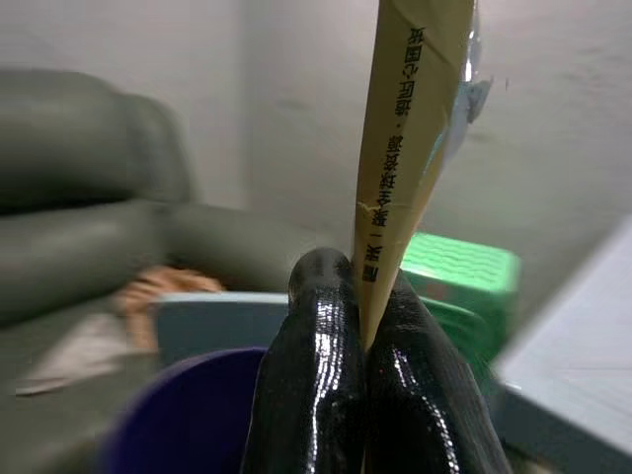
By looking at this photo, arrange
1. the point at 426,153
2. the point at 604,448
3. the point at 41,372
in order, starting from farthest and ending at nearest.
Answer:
the point at 41,372, the point at 604,448, the point at 426,153

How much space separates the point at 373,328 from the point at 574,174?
3.287 ft

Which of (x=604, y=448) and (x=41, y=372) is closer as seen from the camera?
(x=604, y=448)

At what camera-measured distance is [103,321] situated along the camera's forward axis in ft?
2.87

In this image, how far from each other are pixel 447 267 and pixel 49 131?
38.22 inches

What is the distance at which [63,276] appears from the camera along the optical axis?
933mm

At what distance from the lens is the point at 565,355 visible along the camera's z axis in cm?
30.7

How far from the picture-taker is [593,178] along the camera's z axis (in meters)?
0.86

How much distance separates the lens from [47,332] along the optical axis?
85.5 centimetres

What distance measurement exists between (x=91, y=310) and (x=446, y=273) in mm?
812

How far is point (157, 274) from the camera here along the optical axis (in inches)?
39.97

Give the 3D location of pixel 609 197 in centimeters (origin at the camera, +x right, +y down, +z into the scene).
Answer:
(62.7, -8.5, 84.8)

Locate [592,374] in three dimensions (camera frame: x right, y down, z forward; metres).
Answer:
(0.200, 0.100, 0.288)

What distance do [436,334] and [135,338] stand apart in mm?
908

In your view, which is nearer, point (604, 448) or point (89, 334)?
point (604, 448)

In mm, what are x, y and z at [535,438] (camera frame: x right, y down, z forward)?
(152, 141, 276)

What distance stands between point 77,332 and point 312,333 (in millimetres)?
958

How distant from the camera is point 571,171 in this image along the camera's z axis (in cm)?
88.2

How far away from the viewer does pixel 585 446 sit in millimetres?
252

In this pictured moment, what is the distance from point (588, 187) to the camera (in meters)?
0.87

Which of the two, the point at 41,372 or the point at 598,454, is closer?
the point at 598,454

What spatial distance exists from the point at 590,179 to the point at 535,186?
0.11 metres

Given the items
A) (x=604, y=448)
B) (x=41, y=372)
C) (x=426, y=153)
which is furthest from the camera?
(x=41, y=372)
